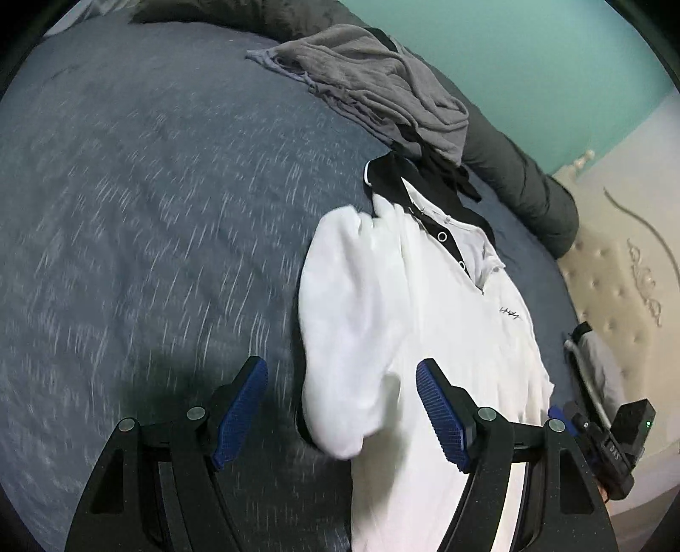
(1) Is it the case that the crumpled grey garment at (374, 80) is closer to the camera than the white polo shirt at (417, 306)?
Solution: No.
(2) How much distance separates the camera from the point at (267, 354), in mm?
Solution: 122
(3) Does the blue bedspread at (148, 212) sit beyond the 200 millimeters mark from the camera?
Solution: No.
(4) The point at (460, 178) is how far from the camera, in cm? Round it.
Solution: 47
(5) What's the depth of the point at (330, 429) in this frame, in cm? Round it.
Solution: 12
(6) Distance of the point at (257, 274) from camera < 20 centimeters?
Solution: Yes.
